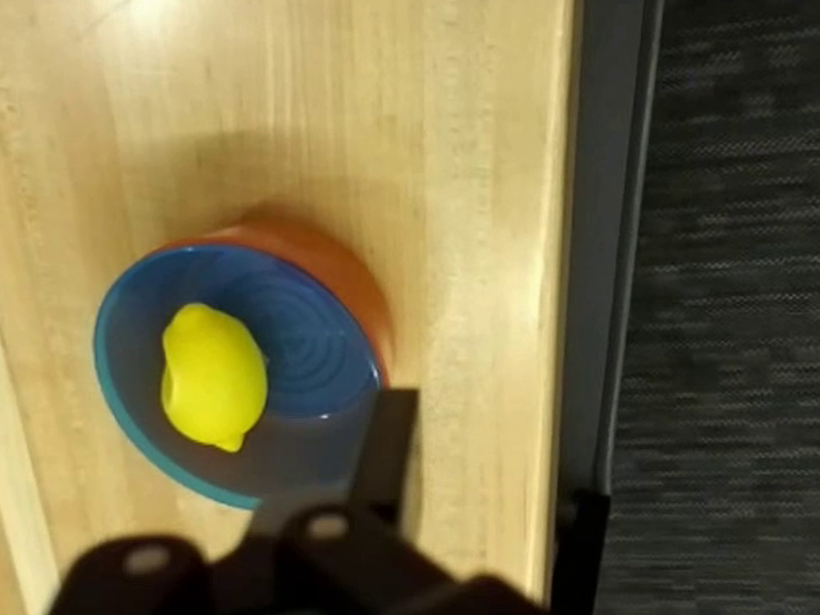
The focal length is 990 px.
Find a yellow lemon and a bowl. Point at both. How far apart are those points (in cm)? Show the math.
Yellow lemon: at (214, 377), depth ≈ 37.6 cm
Bowl: at (309, 343), depth ≈ 39.0 cm
Difference across the image ≈ 3.5 cm
Depth difference = 39.0 − 37.6 = 1.4 cm
Straight-line distance = √(difference across the image² + depth difference²) = √(3.5² + 1.4²) = 3.8 cm
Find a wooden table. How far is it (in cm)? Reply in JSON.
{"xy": [484, 128], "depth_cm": 36.8}
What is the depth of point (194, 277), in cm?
37.5
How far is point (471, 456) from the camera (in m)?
0.437
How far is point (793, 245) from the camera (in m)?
1.445
